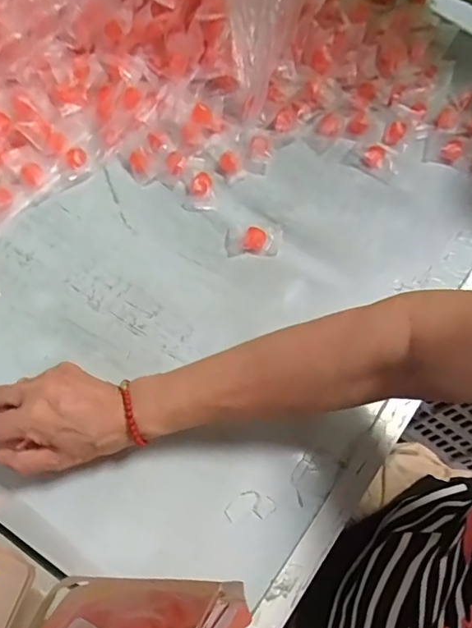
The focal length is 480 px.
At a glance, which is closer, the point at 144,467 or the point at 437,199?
the point at 144,467

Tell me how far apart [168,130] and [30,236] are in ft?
0.606

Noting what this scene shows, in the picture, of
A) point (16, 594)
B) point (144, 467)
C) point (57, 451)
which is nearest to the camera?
point (16, 594)

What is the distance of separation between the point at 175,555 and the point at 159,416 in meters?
0.125

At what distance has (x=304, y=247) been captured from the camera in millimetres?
518

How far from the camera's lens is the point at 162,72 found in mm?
582

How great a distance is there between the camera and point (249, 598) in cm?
36.1

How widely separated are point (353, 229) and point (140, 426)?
12.20 inches

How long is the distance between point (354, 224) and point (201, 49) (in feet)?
0.813

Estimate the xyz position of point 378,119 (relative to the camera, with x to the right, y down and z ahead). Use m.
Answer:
(0.155, -0.209, 0.609)

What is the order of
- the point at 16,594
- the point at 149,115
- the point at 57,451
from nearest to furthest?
the point at 16,594, the point at 57,451, the point at 149,115

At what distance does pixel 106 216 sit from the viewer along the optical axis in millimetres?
513

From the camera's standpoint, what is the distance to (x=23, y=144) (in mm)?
520

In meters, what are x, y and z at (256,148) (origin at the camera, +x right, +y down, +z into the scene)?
(0.018, -0.169, 0.557)

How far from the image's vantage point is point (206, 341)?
46.1cm

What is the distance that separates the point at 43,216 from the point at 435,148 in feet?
1.411

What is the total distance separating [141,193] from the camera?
0.526 m

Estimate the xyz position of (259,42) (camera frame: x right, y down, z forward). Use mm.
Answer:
(20, -268, 557)

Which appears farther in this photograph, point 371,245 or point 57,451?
point 371,245

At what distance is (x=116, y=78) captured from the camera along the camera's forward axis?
0.564 metres

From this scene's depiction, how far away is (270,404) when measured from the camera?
346mm

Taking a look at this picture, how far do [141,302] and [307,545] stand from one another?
0.269 m

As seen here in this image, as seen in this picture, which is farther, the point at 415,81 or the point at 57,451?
the point at 415,81
